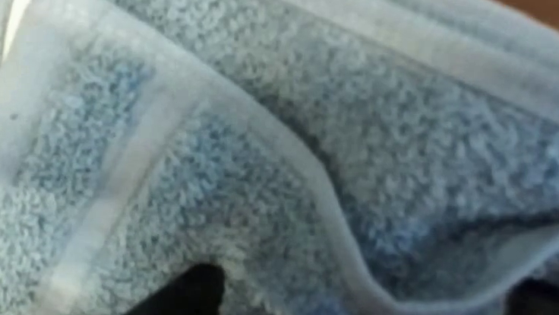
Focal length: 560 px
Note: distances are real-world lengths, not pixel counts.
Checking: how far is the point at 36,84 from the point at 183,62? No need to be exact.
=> My estimate is 36 mm.
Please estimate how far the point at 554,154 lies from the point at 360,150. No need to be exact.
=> Best guess: 39 mm.
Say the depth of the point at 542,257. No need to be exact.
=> The camera is 120 mm from the point at 542,257.
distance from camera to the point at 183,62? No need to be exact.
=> 124 mm or so.
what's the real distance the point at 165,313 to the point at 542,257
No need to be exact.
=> That's roughly 79 mm.
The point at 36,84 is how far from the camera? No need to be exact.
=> It's 130 mm away.
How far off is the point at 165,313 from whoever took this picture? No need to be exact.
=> Close to 109 mm.
